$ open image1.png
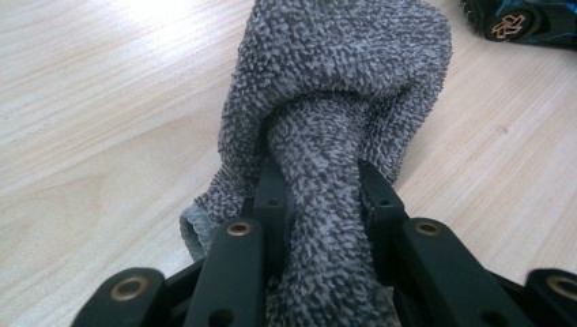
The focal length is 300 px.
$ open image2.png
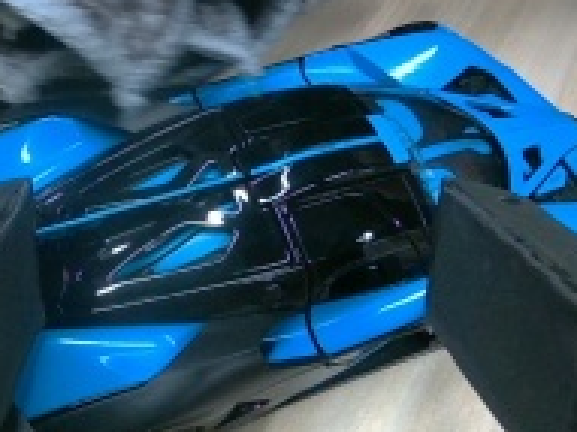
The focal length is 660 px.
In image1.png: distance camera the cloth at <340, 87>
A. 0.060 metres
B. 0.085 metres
B

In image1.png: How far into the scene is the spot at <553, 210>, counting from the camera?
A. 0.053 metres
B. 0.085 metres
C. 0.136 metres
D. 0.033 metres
C

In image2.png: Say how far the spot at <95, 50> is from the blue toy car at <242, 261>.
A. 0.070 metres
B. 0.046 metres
B

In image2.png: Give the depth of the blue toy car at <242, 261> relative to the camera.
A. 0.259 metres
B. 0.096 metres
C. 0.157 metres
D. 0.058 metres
B

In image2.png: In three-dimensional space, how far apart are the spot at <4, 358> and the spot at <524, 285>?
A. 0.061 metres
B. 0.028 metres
A

